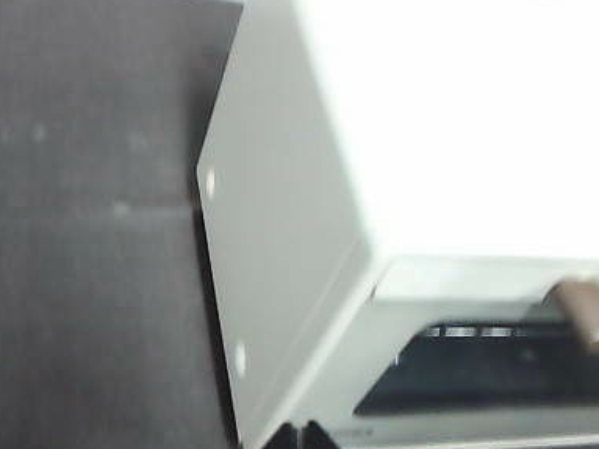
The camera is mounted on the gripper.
Operator: Compute the depth of the spot at (563,39) in camera coordinates. Measure in inches. A rough figure will do. Tell me briefly.
Robot: Roughly 14 in.
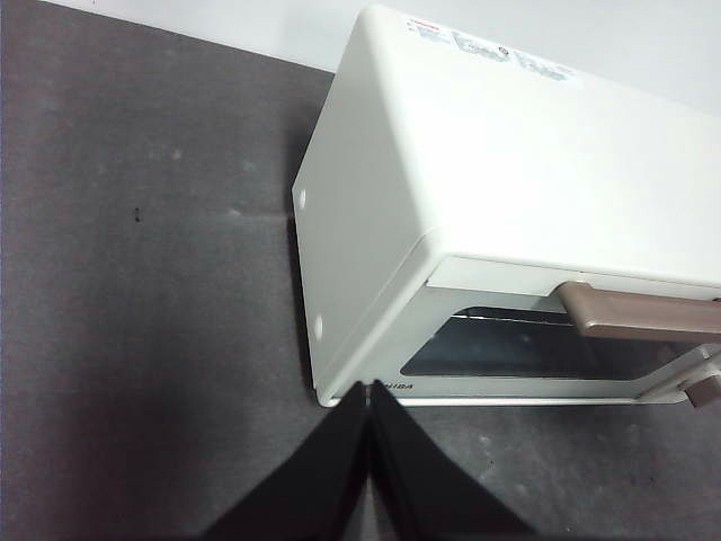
Operator: Compute the depth of the spot at (130,500) in camera coordinates. Measure in inches. A rough figure will do. Tell me briefly.
Robot: Roughly 12 in.
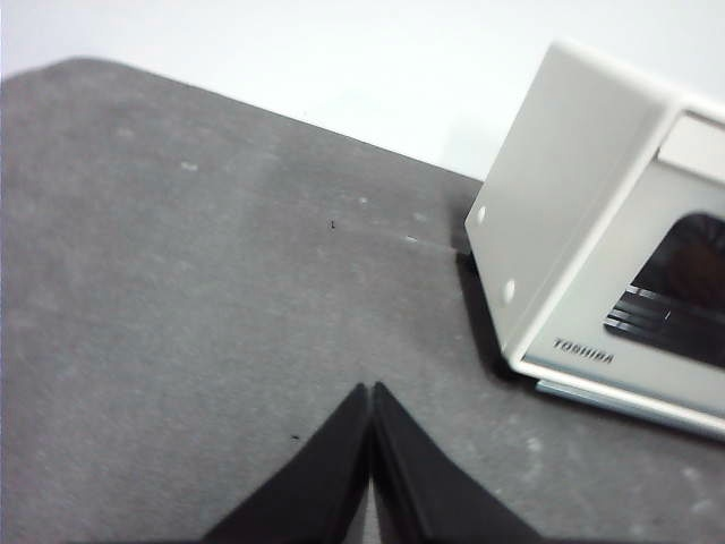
Operator: Compute the depth of the spot at (37,265) in camera coordinates. Measure in inches. A rough figure will do. Tell me briefly.
Robot: Roughly 12 in.
